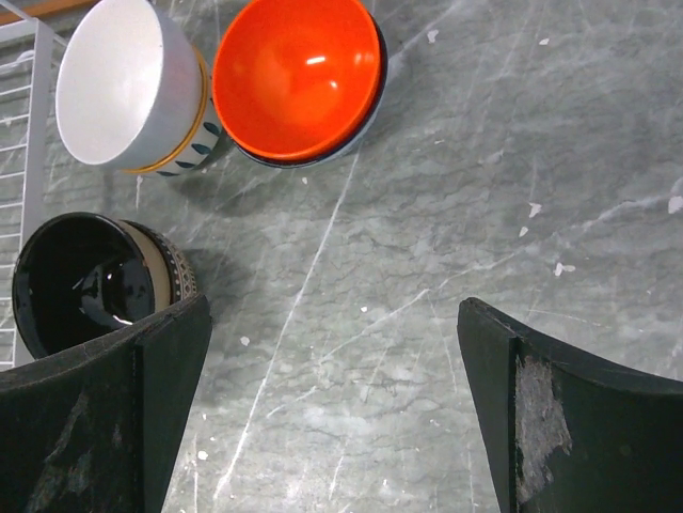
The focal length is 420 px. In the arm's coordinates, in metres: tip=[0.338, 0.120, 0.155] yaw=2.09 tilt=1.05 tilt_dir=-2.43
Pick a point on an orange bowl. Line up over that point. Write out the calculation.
Orange bowl: pixel (297, 64)
Spot straight below the gripper: (413, 306)
Error right in the image ≈ -0.067 m
Error up in the image ≈ 0.163 m
Image right, in the arm's axes = (cos(yaw), sin(yaw)) = (cos(2.09), sin(2.09)) = (-0.496, 0.868)
Image up, in the arm's axes = (-sin(yaw), cos(yaw)) = (-0.868, -0.496)
Move = error right · image right + error up · image up = -0.067 · (-0.496, 0.868) + 0.163 · (-0.868, -0.496) = (-0.108, -0.139) m
New position = tip + move = (0.338, 0.120) + (-0.108, -0.139) = (0.230, -0.019) m
Length of the move = √((-0.108)² + (-0.139)²) = 0.176 m
Lined up before the move (within 0.02 m)? 0.176 ≥ 0.02, so no
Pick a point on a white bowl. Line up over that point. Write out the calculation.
White bowl: pixel (129, 80)
Spot straight below the gripper: (413, 306)
Error right in the image ≈ -0.169 m
Error up in the image ≈ 0.147 m
Image right, in the arm's axes = (cos(yaw), sin(yaw)) = (cos(2.09), sin(2.09)) = (-0.496, 0.868)
Image up, in the arm's axes = (-sin(yaw), cos(yaw)) = (-0.868, -0.496)
Move = error right · image right + error up · image up = -0.169 · (-0.496, 0.868) + 0.147 · (-0.868, -0.496) = (-0.044, -0.220) m
New position = tip + move = (0.338, 0.120) + (-0.044, -0.220) = (0.294, -0.100) m
Length of the move = √((-0.044)² + (-0.220)²) = 0.224 m
Lined up before the move (within 0.02 m)? 0.224 ≥ 0.02, so no
